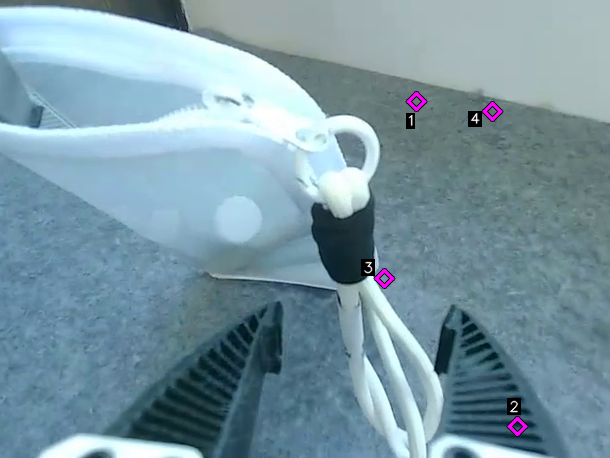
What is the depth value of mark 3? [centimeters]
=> approx. 29.1 centimeters
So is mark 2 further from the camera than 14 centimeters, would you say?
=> no
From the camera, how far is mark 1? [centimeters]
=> approx. 44.8 centimeters
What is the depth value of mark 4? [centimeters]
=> approx. 41.5 centimeters
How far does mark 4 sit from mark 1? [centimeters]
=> approx. 7.4 centimeters
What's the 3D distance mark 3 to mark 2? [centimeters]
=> approx. 21.3 centimeters
